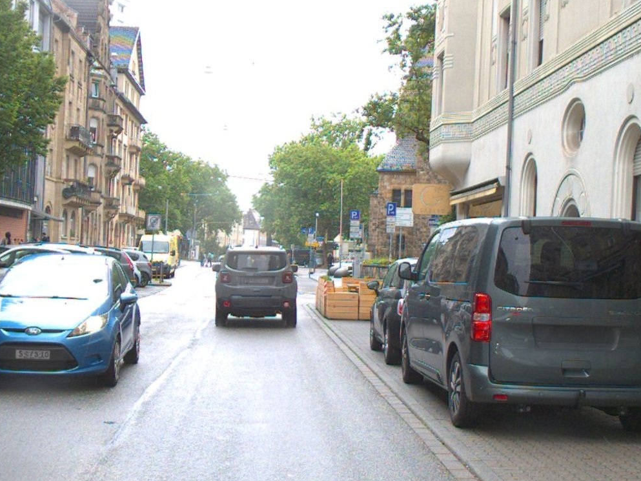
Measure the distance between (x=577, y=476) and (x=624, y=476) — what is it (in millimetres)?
362

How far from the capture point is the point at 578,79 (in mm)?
19803

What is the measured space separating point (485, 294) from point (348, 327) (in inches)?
534

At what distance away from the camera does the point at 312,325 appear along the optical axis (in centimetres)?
2302

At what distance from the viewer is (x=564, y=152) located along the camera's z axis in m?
20.5

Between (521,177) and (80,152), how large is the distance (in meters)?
56.8

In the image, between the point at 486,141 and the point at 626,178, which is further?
the point at 486,141

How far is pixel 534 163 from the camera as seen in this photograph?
23385 millimetres

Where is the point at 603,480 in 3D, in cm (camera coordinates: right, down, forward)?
(196, 158, 730)

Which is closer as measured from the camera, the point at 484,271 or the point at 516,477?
the point at 516,477

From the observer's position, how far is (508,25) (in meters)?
26.9

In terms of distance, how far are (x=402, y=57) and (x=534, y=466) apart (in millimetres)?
39941

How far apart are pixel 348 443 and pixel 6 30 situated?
76.7 feet

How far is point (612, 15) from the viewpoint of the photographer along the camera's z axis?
1810 centimetres

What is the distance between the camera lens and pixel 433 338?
11065 mm

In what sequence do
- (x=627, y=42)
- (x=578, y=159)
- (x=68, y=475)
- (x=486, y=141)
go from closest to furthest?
1. (x=68, y=475)
2. (x=627, y=42)
3. (x=578, y=159)
4. (x=486, y=141)

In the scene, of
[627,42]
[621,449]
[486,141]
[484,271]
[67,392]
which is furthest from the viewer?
[486,141]

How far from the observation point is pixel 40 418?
9.52 meters

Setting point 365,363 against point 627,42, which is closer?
point 365,363

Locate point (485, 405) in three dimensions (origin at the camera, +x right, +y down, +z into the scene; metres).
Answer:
(1.44, 1.37, 9.17)

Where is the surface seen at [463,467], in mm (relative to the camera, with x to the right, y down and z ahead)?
(1073, 1618, 7835)

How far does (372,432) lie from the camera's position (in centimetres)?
924

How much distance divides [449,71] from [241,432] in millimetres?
22250
